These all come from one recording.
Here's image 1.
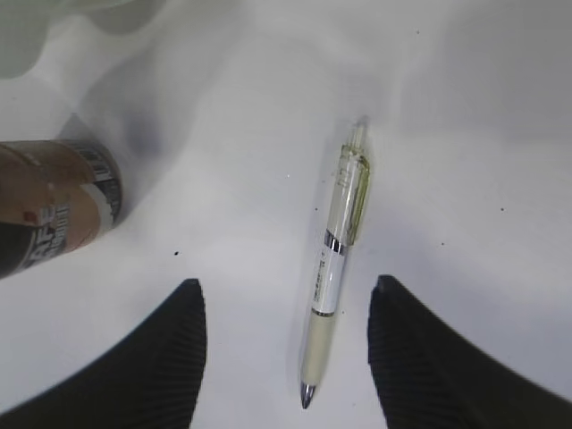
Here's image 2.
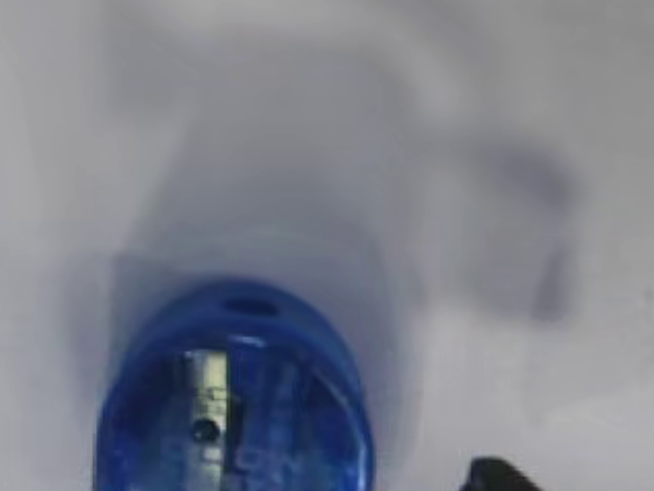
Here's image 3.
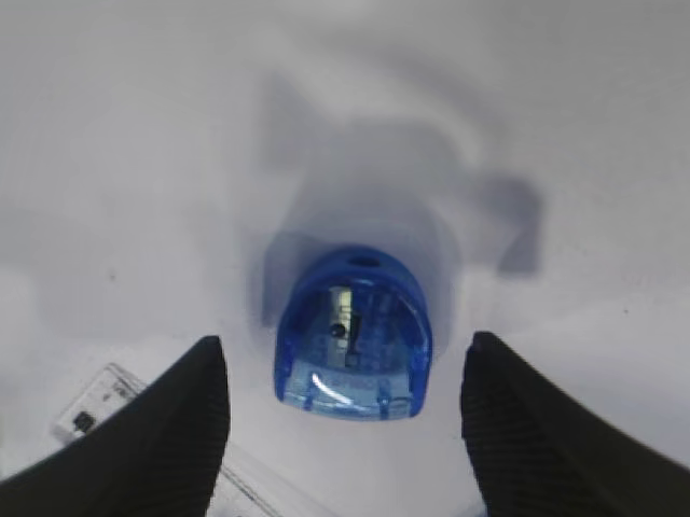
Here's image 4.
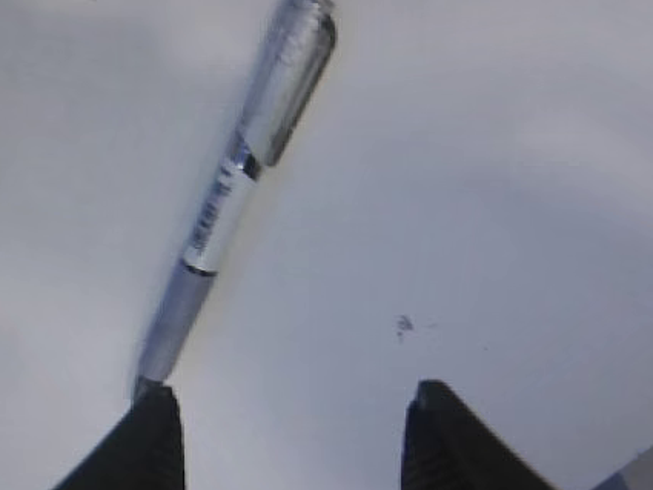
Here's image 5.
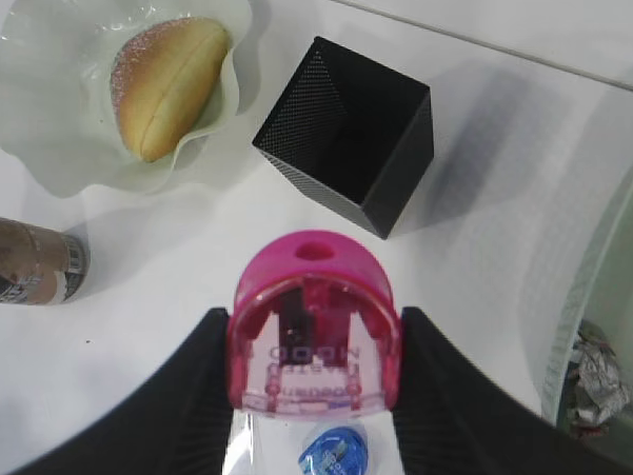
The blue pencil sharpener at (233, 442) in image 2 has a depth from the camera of 12.9 cm.
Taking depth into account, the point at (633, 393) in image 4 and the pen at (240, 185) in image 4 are 15.0 cm apart.
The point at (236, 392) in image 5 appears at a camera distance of 11.0 cm.
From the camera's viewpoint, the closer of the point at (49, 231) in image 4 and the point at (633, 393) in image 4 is the point at (49, 231) in image 4.
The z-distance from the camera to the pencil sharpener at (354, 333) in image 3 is 12.1 cm.
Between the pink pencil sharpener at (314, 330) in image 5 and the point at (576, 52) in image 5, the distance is 34.2 cm.
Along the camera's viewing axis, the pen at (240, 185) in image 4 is 21.0 cm out.
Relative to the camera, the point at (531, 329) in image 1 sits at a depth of 21.2 cm.
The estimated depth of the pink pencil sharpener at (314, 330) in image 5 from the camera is 10.3 cm.
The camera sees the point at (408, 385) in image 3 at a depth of 12.4 cm.
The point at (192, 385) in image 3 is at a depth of 9.4 cm.
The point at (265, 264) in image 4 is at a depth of 23.0 cm.
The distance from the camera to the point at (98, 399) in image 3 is 14.7 cm.
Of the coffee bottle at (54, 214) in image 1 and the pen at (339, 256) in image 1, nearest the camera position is the coffee bottle.
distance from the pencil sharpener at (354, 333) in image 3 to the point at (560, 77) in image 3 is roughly 7.4 cm
